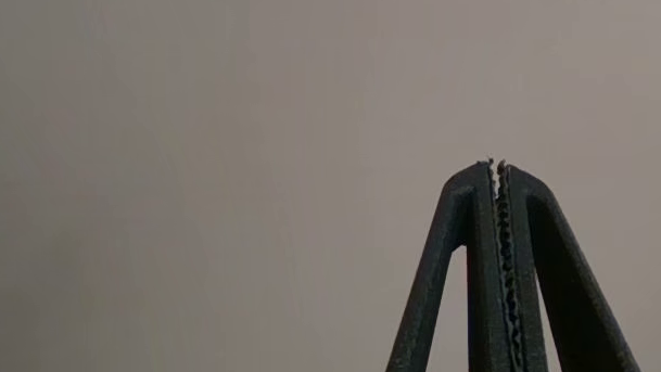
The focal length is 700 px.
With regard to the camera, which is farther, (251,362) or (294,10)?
(251,362)

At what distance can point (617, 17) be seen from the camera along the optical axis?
1.511 feet

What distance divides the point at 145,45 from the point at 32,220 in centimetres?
21.8

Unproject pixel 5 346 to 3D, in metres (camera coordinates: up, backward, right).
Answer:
(-0.168, -0.758, -0.333)

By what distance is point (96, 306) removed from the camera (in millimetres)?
705

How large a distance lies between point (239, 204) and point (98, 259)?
0.509ft

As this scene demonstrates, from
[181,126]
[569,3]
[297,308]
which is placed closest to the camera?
[569,3]

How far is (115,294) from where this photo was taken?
2.266ft

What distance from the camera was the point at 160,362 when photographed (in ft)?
2.47

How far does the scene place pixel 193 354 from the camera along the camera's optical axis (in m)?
0.74

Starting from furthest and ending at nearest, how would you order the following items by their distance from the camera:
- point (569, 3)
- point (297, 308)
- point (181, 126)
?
point (297, 308)
point (181, 126)
point (569, 3)

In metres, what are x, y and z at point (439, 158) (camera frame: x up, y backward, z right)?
(0.021, -0.552, 0.087)

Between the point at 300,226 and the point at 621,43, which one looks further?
the point at 300,226

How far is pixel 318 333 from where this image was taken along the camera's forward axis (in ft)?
2.30

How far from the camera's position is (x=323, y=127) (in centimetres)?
54.4

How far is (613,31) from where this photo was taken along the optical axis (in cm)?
46.7

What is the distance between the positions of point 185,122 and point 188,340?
0.27 m

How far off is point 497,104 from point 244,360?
1.297 ft

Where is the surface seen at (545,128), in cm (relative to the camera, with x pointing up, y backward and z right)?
(4.4, -52.1, 16.5)

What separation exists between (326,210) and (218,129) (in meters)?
0.11

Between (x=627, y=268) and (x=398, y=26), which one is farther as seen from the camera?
(x=627, y=268)

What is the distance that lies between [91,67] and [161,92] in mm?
50

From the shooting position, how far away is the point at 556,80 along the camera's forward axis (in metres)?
0.49
